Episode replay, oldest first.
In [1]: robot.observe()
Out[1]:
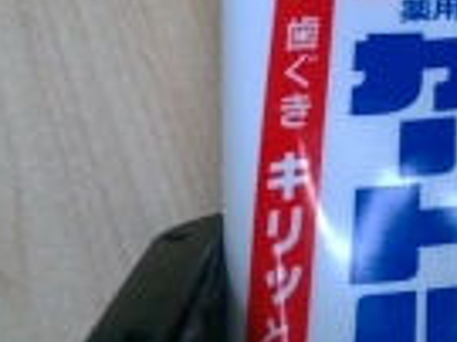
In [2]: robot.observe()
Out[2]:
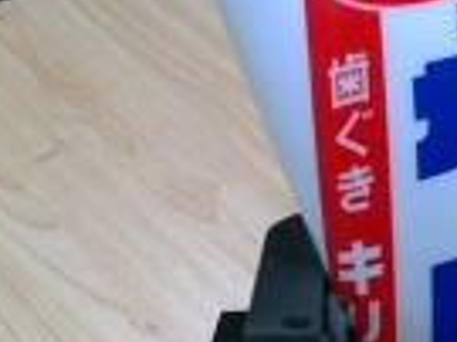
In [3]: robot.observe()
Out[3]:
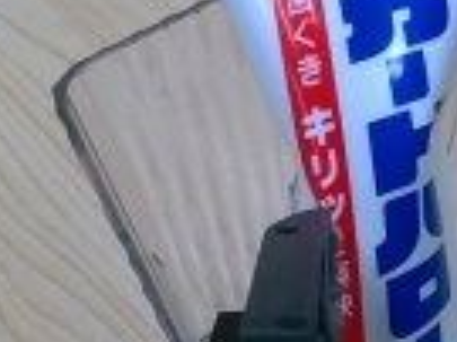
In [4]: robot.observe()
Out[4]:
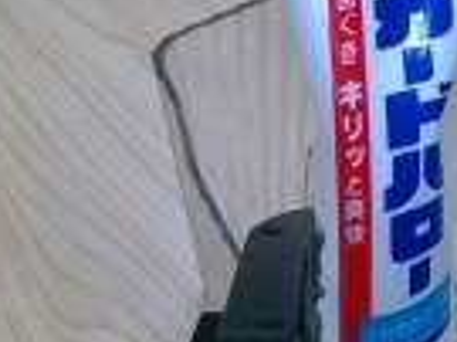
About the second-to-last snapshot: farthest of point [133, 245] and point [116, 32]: point [116, 32]
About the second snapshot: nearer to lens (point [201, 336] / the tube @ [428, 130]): the tube @ [428, 130]
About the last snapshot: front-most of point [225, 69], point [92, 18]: point [225, 69]
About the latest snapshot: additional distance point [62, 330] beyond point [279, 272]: 0.15 m
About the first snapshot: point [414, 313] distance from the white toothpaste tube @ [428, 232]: 0.01 m
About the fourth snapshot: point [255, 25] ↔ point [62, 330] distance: 0.12 m
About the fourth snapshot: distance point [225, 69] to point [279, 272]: 0.09 m
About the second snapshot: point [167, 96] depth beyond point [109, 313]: 0.11 m
